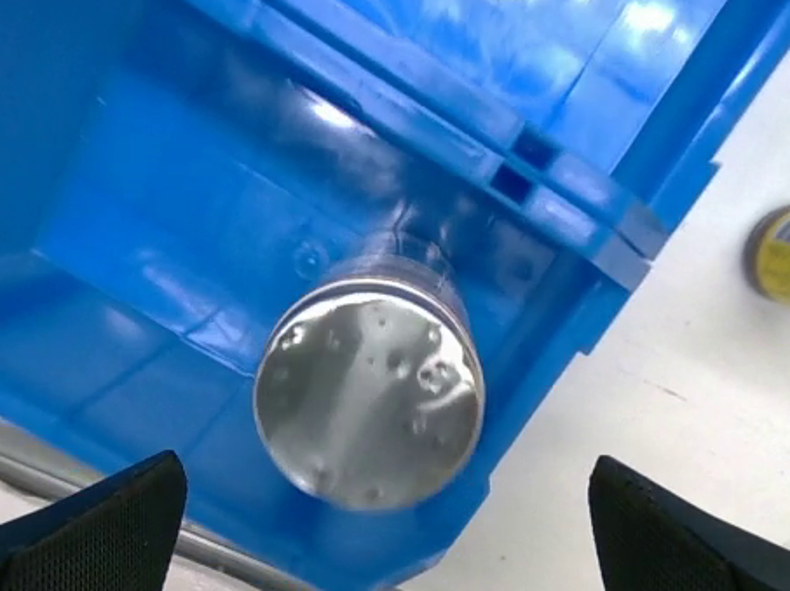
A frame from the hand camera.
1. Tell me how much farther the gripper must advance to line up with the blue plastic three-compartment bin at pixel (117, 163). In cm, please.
about 18.3 cm
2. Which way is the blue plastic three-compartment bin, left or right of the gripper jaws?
left
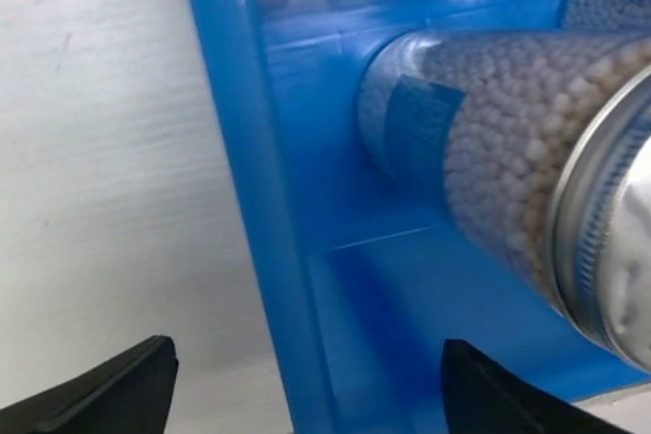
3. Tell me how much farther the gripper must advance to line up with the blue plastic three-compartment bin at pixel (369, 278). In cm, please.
about 6.7 cm
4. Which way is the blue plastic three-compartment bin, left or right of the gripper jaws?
right
